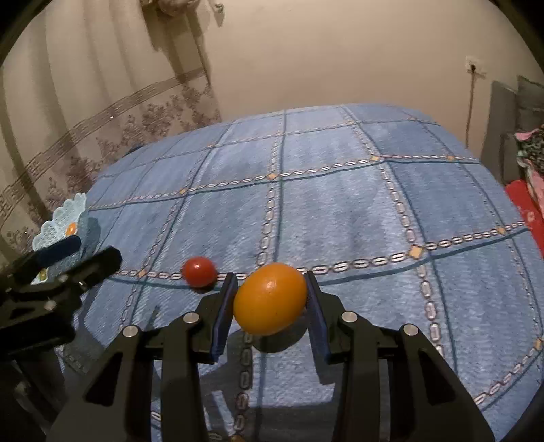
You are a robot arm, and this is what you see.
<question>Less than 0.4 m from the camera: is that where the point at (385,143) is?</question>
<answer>yep</answer>
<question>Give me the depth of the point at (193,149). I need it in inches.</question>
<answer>14.4 in</answer>
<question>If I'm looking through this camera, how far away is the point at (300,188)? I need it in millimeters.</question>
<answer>219 mm</answer>
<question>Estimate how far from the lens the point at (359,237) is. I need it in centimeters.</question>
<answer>16.0 cm</answer>
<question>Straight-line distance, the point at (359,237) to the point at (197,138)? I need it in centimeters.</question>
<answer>39.6 cm</answer>
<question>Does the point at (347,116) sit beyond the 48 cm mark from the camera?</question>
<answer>nope</answer>
